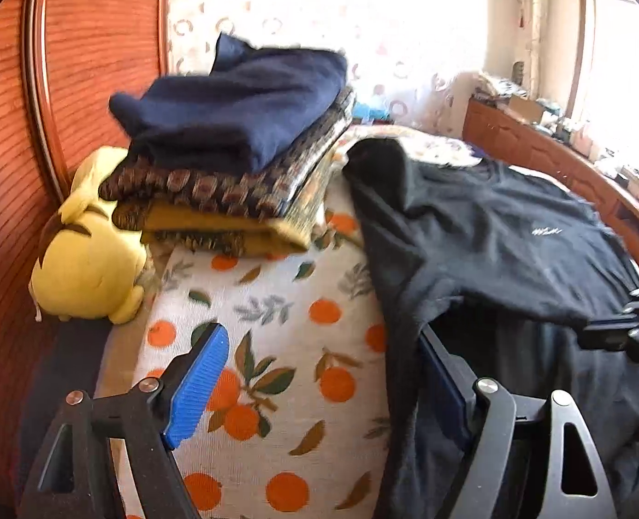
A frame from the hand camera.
Q: 6 centimetres — is point <370, 436> closer than that to the camera?
A: no
Q: 51 centimetres — is point <338, 97> closer than that to the camera?
A: yes
Q: 3.6 centimetres — is point <145, 406> closer than that to the camera?
A: no
Q: 20 centimetres — is point <131, 246> closer than that to the camera?
A: no
Q: 50 centimetres — is point <362, 278> closer than that to the camera?
A: yes
Q: 7 centimetres — is point <251, 484> closer than that to the camera?
A: no
Q: At what distance from the camera does point <231, 187> appear? Roughly is fine.
A: 17 centimetres
Q: From point <362, 278>, how far is point <131, 246>? Roughly is fine.
A: 42 centimetres
